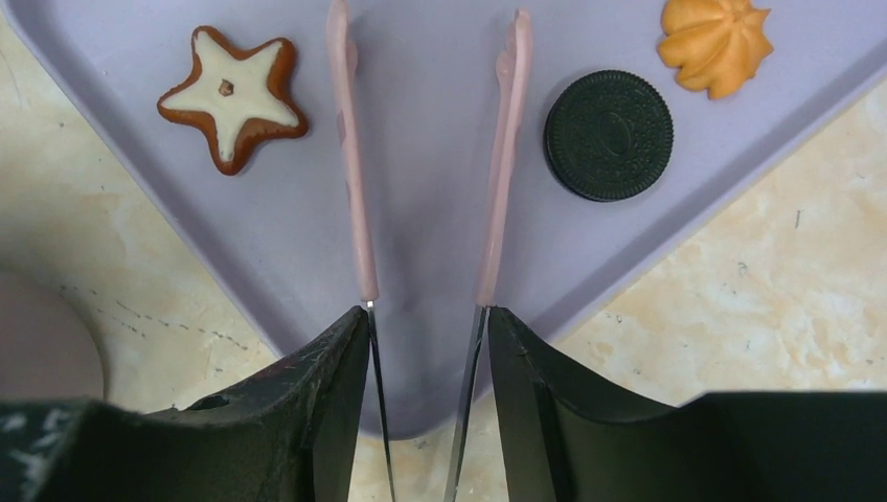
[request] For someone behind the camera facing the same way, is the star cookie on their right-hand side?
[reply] No
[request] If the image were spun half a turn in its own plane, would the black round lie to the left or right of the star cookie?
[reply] Left
